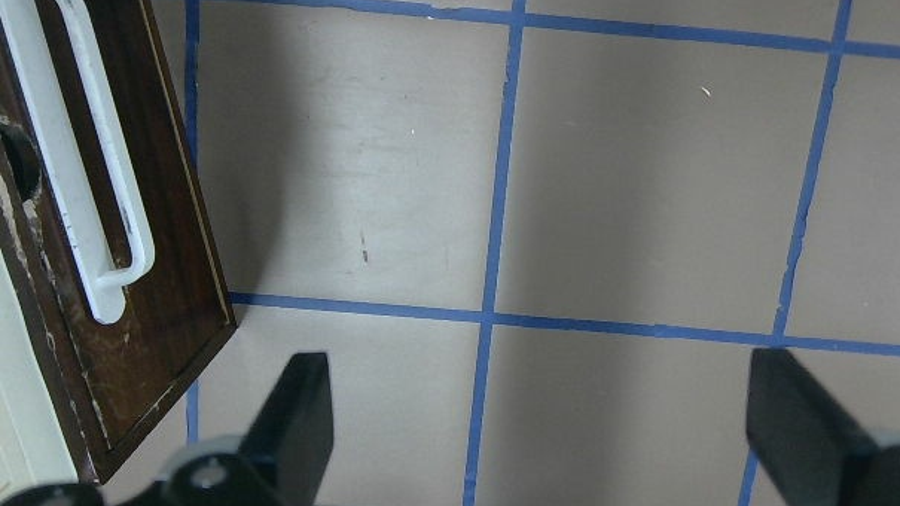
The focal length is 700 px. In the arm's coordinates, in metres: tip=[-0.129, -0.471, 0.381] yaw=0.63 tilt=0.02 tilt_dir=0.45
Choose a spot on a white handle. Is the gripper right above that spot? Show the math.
White handle: at (104, 282)
Where the gripper would land: (503, 144)
Gap right in the picture ≈ -0.221 m
Gap up in the picture ≈ -0.048 m
Picture right, in the arm's axes = (cos(yaw), sin(yaw)) = (cos(0.63), sin(0.63)) = (0.808, 0.589)
Picture up, in the arm's axes = (-sin(yaw), cos(yaw)) = (-0.589, 0.808)
Move = gap right * picture right + gap up * picture up = -0.221 * (0.808, 0.589) + (-0.048) * (-0.589, 0.808) = (-0.150, -0.169) m
Target = tip + move = (-0.129, -0.471) + (-0.150, -0.169) = (-0.279, -0.640) m
Distance to move = sqrt((-0.150)^2 + (-0.169)^2) = 0.226 m
Lined up (within 0.02 m)? 0.226 >= 0.02, so no
